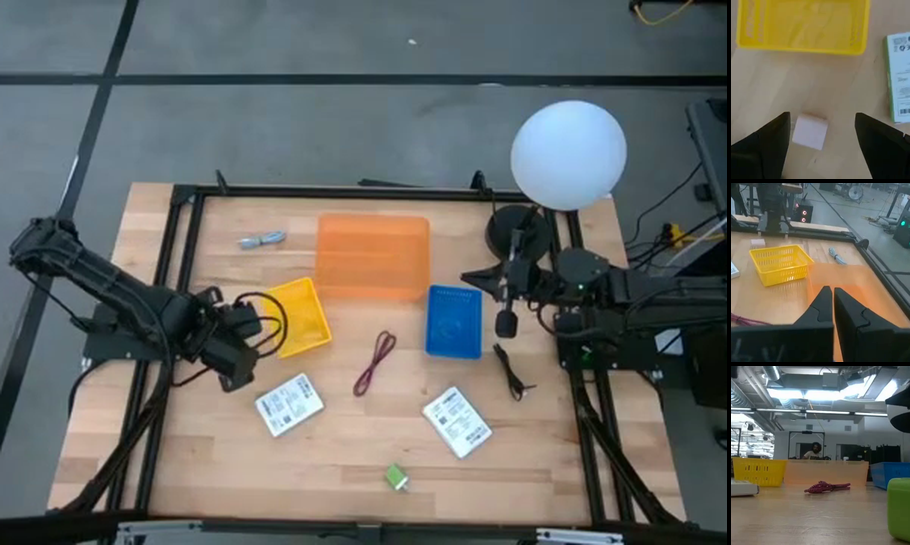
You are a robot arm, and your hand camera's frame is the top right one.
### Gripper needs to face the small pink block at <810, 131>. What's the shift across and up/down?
left: 0.1 cm, then down: 7.5 cm

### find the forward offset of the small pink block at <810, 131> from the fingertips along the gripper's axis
9.6 cm

